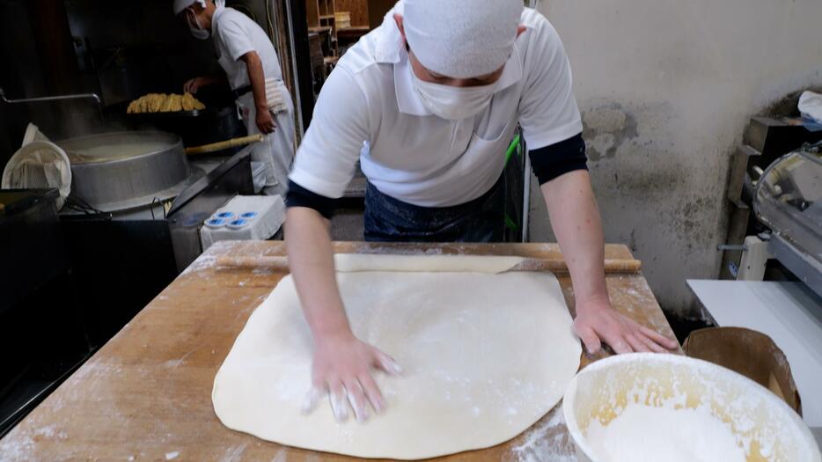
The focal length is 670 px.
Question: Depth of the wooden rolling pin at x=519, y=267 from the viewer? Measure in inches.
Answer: 53.9 inches, roughly.

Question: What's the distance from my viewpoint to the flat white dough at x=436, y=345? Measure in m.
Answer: I'd estimate 1.125 meters.

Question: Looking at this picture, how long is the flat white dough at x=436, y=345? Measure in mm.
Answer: close to 598 millimeters

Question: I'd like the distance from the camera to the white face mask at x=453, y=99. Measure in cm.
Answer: Roughly 110.7 centimeters from the viewpoint.

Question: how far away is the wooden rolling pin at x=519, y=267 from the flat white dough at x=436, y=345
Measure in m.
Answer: Looks like 0.325 meters.

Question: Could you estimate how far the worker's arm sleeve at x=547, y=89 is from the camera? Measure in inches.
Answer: That's 49.2 inches.

